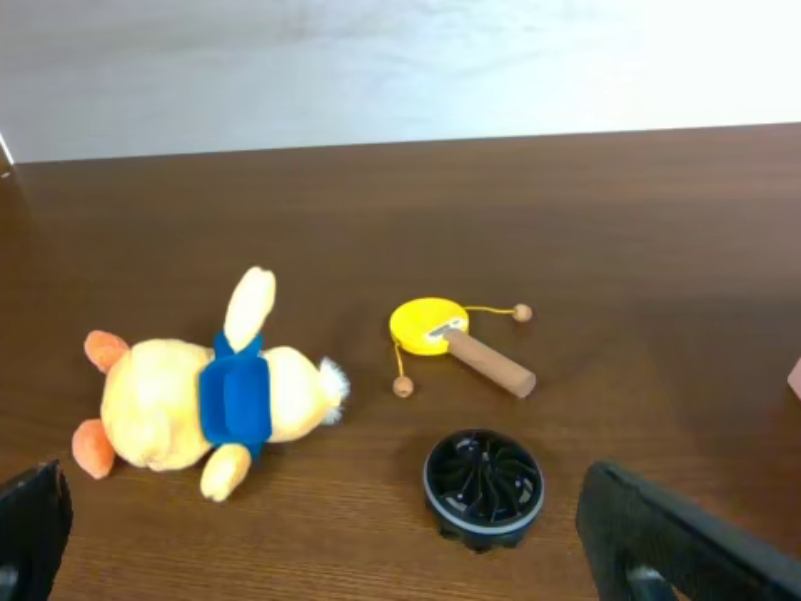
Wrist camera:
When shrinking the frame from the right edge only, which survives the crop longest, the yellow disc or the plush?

the plush

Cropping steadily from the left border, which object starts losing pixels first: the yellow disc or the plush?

the plush

